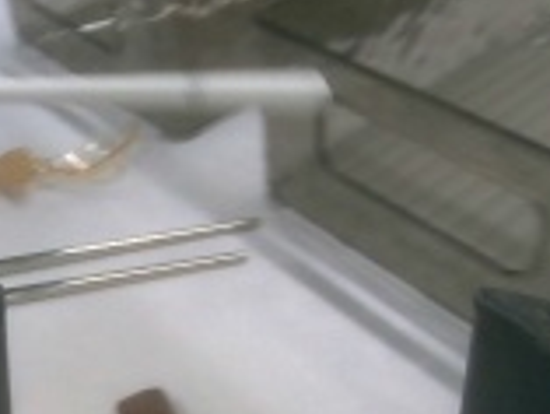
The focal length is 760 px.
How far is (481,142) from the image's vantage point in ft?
0.708

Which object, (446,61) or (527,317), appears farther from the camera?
(446,61)

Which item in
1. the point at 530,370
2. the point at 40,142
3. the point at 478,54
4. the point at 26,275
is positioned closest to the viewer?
the point at 530,370

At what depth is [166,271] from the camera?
281mm

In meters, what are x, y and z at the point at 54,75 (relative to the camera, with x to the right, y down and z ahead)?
(-0.115, -0.068, 0.393)

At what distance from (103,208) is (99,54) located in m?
0.084

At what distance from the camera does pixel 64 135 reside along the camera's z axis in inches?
13.85

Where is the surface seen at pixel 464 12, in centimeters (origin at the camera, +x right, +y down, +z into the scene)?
(8.1, -8.5, 36.0)

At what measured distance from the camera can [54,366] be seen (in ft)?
0.813

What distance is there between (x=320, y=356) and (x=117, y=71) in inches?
6.76

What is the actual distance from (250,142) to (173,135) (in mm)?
35

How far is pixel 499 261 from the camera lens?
23.6 cm

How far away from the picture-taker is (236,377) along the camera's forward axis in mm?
244

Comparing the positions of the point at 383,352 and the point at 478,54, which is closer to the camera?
the point at 383,352

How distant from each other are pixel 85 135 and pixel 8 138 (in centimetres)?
3.8

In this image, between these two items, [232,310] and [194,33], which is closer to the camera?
[232,310]

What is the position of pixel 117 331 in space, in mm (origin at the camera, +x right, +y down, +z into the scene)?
(-55, 43, 260)

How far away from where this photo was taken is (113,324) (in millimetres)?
262

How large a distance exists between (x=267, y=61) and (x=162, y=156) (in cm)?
8.6

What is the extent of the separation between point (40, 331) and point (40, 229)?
2.20 inches

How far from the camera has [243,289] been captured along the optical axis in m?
0.275

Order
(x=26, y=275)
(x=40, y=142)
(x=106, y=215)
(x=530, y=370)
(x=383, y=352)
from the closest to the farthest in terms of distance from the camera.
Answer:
(x=530, y=370)
(x=383, y=352)
(x=26, y=275)
(x=106, y=215)
(x=40, y=142)

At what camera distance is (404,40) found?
0.338 m
